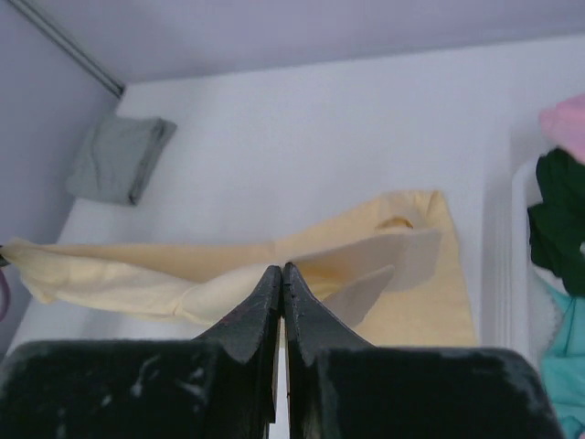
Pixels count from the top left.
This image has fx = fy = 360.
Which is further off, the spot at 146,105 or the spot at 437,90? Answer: spot at 146,105
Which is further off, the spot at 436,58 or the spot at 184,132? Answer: spot at 184,132
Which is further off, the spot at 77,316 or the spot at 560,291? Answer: spot at 77,316
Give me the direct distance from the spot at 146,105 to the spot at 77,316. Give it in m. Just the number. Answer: 0.519
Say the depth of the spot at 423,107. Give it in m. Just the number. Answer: 0.607
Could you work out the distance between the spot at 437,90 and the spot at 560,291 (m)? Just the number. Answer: 0.374
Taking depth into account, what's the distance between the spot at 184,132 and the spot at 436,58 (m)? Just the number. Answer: 0.535
